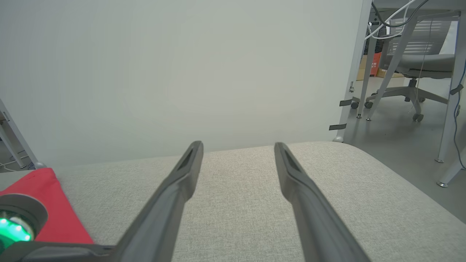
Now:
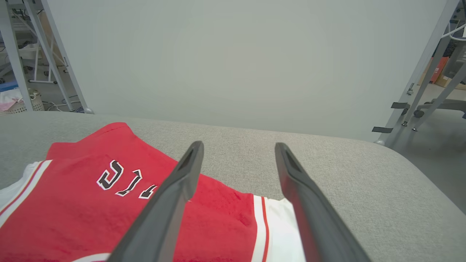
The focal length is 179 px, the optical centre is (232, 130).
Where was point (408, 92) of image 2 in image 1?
[350, 90]
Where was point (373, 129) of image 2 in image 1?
[330, 128]
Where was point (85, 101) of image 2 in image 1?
[33, 154]
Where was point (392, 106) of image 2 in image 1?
[340, 104]
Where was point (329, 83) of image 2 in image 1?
[281, 93]
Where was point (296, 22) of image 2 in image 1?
[239, 44]
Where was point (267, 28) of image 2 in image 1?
[213, 53]
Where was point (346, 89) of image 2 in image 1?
[297, 96]
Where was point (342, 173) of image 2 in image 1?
hidden
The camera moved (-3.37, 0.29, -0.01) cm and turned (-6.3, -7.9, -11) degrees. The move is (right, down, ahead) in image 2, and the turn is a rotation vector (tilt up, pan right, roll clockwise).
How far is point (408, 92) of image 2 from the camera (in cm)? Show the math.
Same point in image 1: (350, 90)
Lens distortion: too large to triangulate
Estimated depth ≈ 52.5 cm
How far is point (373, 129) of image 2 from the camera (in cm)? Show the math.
Same point in image 1: (330, 128)
Lens distortion: small
With the camera's turn undone = (330, 128) rotated by (6.3, 7.9, 11) degrees = (365, 130)
Disparity in x = 365 - 373 = -8 px, too small to triangulate
Estimated depth ≈ 60.9 cm
